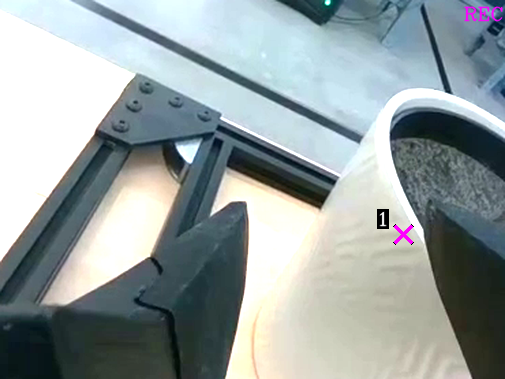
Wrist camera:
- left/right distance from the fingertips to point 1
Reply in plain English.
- It's 2.0 centimeters right.
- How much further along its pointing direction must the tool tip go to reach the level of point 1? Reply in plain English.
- I'd say 1.3 centimeters.
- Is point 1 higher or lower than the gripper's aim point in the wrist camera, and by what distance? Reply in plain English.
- 1.2 centimeters down relative to the gripper axis.
